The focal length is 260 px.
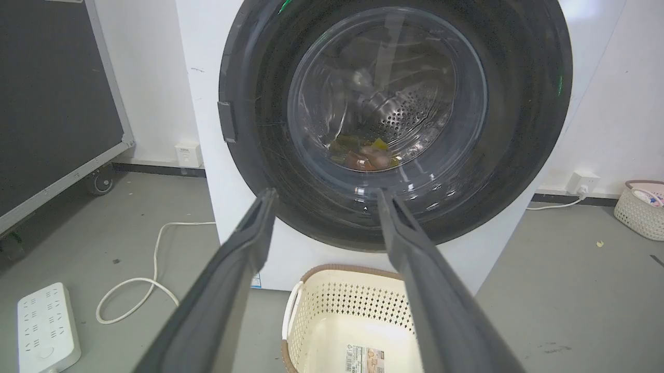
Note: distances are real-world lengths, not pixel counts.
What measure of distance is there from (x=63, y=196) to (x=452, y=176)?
138.8 centimetres

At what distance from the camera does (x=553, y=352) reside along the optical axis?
0.56 metres

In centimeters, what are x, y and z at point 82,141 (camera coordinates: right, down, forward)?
(-83.5, -13.3, 82.7)

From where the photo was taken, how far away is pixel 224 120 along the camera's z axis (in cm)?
37.9

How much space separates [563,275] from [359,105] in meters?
0.85

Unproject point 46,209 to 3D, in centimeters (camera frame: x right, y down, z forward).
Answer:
(-106.3, 10.5, 90.3)

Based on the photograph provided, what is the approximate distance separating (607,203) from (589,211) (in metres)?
0.13

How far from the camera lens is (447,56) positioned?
36.8 cm

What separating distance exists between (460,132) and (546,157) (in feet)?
0.41

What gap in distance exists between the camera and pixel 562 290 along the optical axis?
0.71 meters

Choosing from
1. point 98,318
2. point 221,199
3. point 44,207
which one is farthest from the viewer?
point 44,207

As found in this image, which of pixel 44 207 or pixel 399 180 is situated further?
pixel 44 207

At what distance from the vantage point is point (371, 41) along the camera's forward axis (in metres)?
0.37

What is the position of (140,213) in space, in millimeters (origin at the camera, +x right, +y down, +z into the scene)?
(-690, 118, 912)

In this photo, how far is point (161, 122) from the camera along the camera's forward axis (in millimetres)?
1011

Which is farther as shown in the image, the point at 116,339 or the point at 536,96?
the point at 116,339

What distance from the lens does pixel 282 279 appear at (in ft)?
2.01

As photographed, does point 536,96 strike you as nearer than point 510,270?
Yes

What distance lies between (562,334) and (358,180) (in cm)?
65.6

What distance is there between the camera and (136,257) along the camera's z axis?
0.74 metres

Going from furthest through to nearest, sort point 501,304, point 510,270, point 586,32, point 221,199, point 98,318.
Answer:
point 510,270 → point 501,304 → point 98,318 → point 221,199 → point 586,32

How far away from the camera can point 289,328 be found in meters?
0.44

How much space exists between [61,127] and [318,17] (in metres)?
0.92
